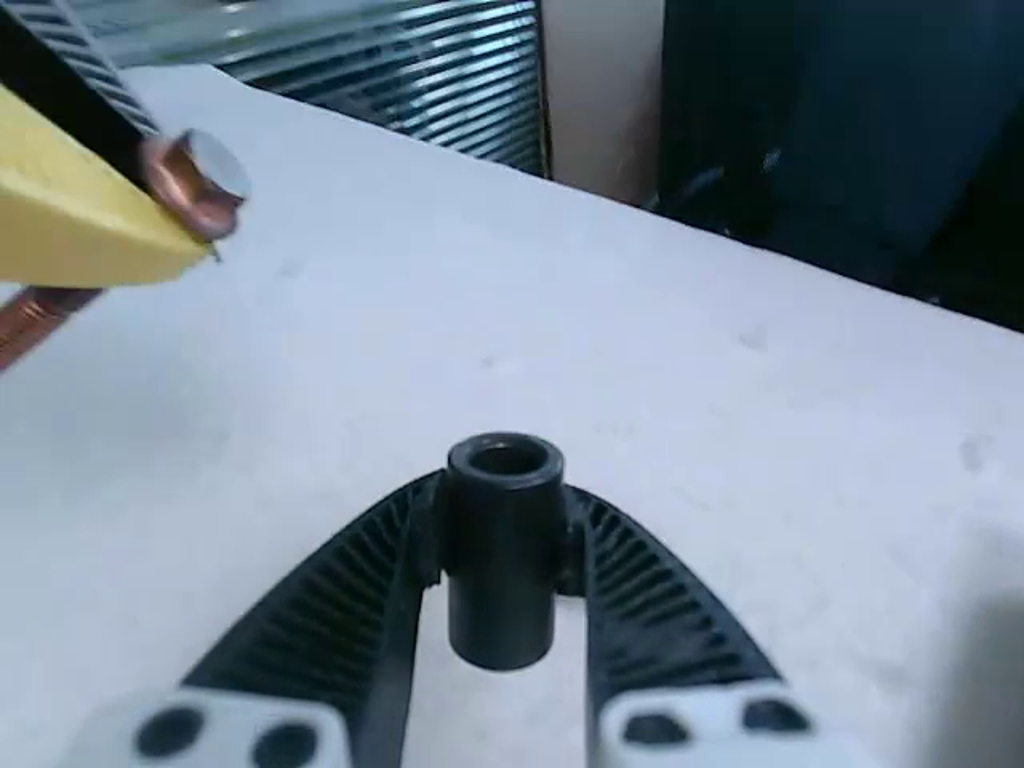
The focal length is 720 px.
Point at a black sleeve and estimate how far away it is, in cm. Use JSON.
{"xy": [504, 552], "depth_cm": 11.6}
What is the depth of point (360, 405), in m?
0.341
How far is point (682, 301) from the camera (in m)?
0.423
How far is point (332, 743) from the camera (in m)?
0.071
